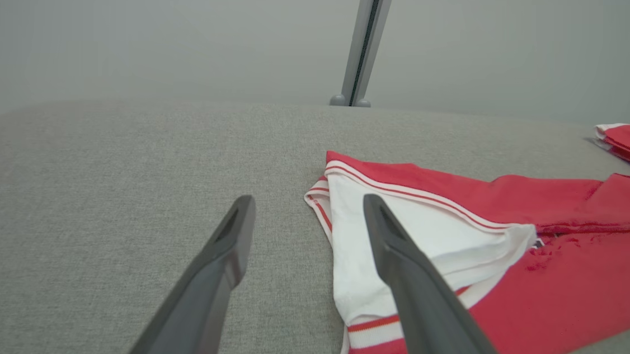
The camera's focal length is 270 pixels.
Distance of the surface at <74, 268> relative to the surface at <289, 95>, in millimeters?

602 mm.

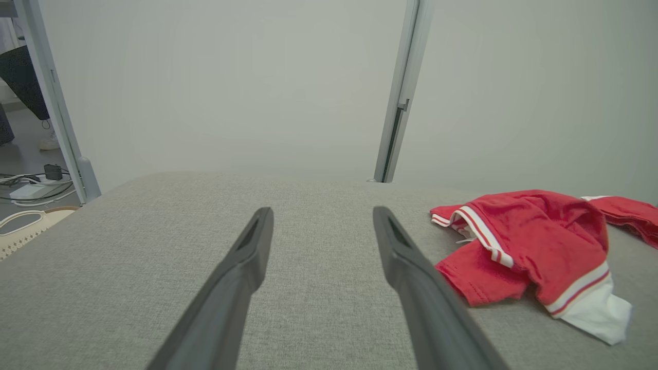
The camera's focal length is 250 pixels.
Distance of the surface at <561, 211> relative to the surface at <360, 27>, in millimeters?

614 mm.

